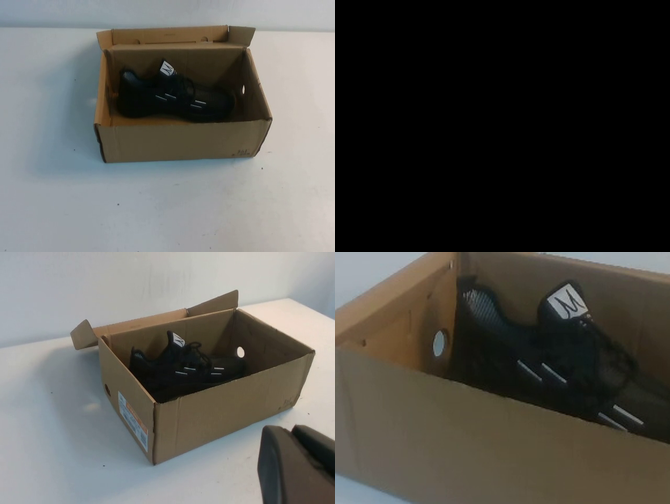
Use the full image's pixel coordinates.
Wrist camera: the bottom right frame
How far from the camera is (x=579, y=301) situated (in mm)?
571

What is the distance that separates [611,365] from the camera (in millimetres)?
559

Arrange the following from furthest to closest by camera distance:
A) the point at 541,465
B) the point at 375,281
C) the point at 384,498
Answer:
the point at 375,281
the point at 384,498
the point at 541,465

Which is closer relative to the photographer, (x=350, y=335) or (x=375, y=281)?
(x=350, y=335)

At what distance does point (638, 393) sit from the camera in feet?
1.809

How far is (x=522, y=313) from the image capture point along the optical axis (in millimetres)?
652

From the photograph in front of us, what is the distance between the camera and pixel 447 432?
0.464 metres

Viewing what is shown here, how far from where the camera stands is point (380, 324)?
0.566 meters

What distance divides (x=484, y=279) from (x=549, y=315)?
4.35 inches

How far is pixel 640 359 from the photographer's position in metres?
0.611

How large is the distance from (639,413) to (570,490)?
132 millimetres

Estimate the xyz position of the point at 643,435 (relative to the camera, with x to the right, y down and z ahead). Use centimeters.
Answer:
(10.7, 4.3, 53.2)

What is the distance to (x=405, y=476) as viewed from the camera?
51.2 centimetres

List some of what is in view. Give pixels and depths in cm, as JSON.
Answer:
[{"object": "shoe", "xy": [574, 369], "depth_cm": 55.8}]

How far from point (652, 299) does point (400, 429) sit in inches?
9.38

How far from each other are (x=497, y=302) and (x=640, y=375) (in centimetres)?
14.1

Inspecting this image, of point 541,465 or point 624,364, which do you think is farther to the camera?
point 624,364

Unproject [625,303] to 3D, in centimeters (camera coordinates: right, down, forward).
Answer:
(10.4, -6.3, 59.4)
